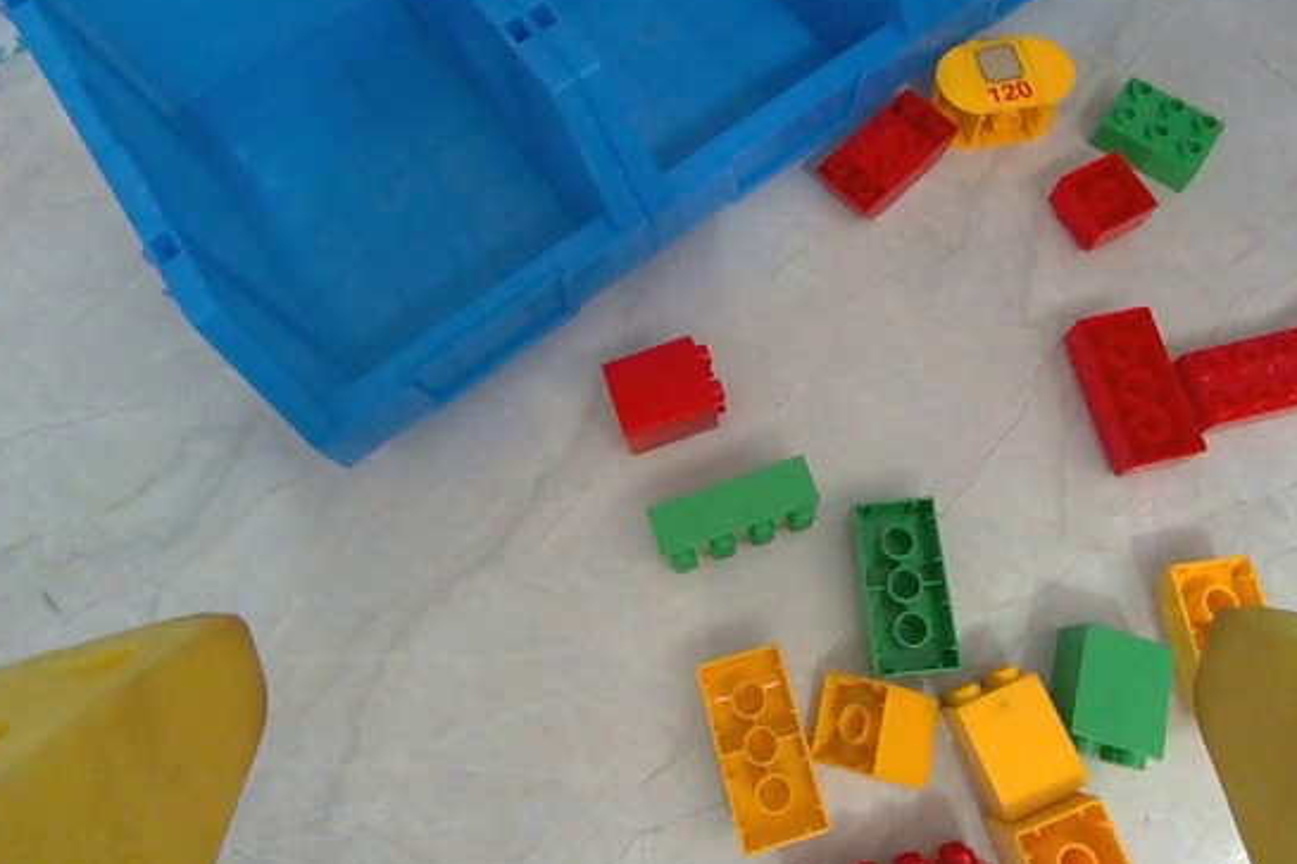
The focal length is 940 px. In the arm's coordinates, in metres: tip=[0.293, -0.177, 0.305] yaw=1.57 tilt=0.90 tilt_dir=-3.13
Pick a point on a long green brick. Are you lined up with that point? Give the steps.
Long green brick: pixel (710, 520)
Where the gripper would land if lowered straight down: (736, 728)
Error right in the picture ≈ -0.009 m
Error up in the picture ≈ 0.072 m
Picture right, in the arm's axes = (cos(yaw), sin(yaw)) = (cos(1.57), sin(1.57)) = (0.001, 1.000)
Picture up, in the arm's axes = (-sin(yaw), cos(yaw)) = (-1.000, 0.001)
Move = error right × picture right + error up × picture up = -0.009 × (0.001, 1.000) + 0.072 × (-1.000, 0.001) = (-0.072, -0.009) m
Goal = tip + move = (0.293, -0.177) + (-0.072, -0.009) = (0.221, -0.186) m
Distance to move = √((-0.072)² + (-0.009)²) = 0.073 m
Lined up (within 0.02 m)? 0.073 ≥ 0.02, so no
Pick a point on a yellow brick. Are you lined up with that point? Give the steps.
Yellow brick: pixel (1026, 765)
Where the gripper would land if lowered straight down: (736, 728)
Error right in the picture ≈ 0.099 m
Error up in the picture ≈ -0.013 m
Picture right, in the arm's axes = (cos(yaw), sin(yaw)) = (cos(1.57), sin(1.57)) = (0.001, 1.000)
Picture up, in the arm's axes = (-sin(yaw), cos(yaw)) = (-1.000, 0.001)
Move = error right × picture right + error up × picture up = 0.099 × (0.001, 1.000) + (-0.013) × (-1.000, 0.001) = (0.013, 0.099) m
Goal = tip + move = (0.293, -0.177) + (0.013, 0.099) = (0.306, -0.078) m
Distance to move = √(0.013² + 0.099²) = 0.100 m
Lined up (within 0.02 m)? 0.100 ≥ 0.02, so no
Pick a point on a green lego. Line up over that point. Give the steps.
Green lego: pixel (1153, 129)
Where the gripper would land if lowered straight down: (736, 728)
Error right in the picture ≈ 0.193 m
Error up in the picture ≈ 0.246 m
Picture right, in the arm's axes = (cos(yaw), sin(yaw)) = (cos(1.57), sin(1.57)) = (0.001, 1.000)
Picture up, in the arm's axes = (-sin(yaw), cos(yaw)) = (-1.000, 0.001)
Move = error right × picture right + error up × picture up = 0.193 × (0.001, 1.000) + 0.246 × (-1.000, 0.001) = (-0.246, 0.193) m
Goal = tip + move = (0.293, -0.177) + (-0.246, 0.193) = (0.047, 0.016) m
Distance to move = √((-0.246)² + 0.193²) = 0.313 m
Lined up already (within 0.02 m)? 0.313 ≥ 0.02, so no
